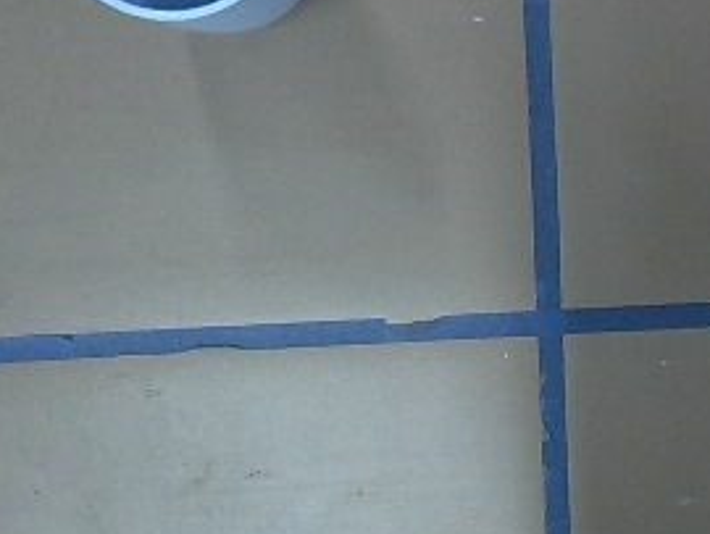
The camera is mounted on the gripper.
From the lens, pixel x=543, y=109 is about 467 millimeters away.
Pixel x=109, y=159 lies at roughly 490 millimeters from the camera.
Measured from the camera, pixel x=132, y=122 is 488 millimeters away.
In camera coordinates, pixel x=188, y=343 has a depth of 491 millimeters.
